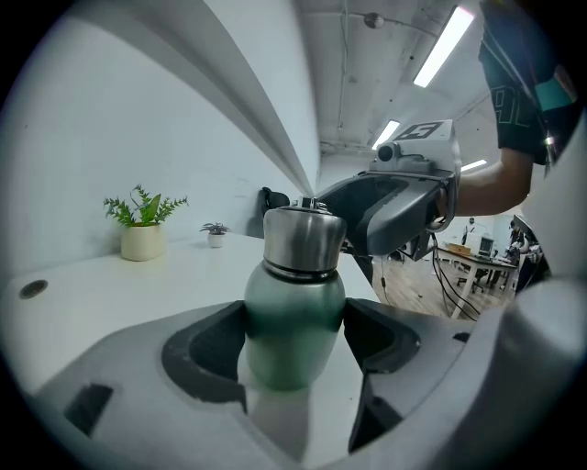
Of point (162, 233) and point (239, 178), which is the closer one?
point (162, 233)

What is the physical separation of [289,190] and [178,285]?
1.777 meters

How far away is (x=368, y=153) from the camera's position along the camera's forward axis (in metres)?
3.652

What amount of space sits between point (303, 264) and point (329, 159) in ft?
16.050

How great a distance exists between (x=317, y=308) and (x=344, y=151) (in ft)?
15.858

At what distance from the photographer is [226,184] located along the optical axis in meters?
0.645

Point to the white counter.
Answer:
[110, 285]

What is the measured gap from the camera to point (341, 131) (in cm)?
297.3

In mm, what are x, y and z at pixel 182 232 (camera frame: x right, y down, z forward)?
(-413, -6, 447)

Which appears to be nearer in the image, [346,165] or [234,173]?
[234,173]

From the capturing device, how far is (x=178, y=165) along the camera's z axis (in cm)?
37.1

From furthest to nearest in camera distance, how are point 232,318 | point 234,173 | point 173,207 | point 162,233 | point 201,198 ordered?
1. point 234,173
2. point 201,198
3. point 173,207
4. point 162,233
5. point 232,318

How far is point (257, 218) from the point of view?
1.053 m

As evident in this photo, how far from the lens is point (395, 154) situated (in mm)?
117

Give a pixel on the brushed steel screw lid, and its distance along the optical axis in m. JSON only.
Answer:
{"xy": [304, 241], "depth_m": 0.066}

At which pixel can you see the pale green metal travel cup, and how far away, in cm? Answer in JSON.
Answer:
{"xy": [294, 316], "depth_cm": 6.5}

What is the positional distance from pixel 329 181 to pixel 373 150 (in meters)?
1.655

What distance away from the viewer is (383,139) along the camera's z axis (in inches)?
94.45

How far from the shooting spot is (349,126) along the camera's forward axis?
2.706 m

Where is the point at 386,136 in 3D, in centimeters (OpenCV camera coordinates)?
(202.9, -210.8, 227.0)
